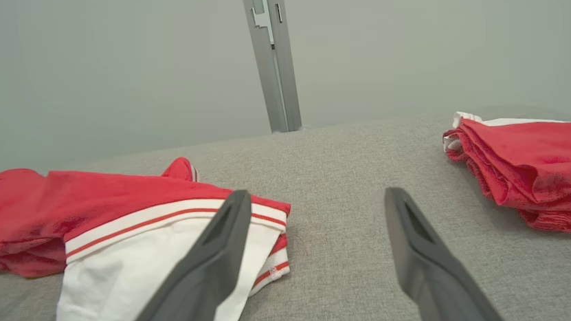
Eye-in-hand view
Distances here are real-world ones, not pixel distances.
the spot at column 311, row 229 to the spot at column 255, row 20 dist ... 53.7cm
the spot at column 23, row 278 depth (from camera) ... 28.3cm
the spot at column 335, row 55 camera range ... 71.8cm
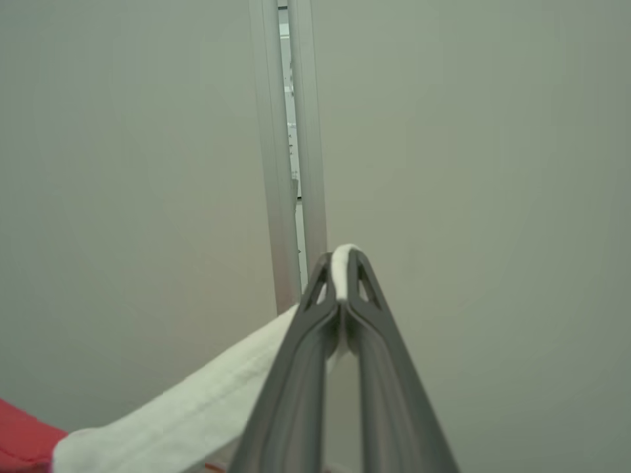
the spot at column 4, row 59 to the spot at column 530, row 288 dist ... 86.2cm
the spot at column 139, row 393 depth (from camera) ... 51.0cm
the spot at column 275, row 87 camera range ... 46.1cm
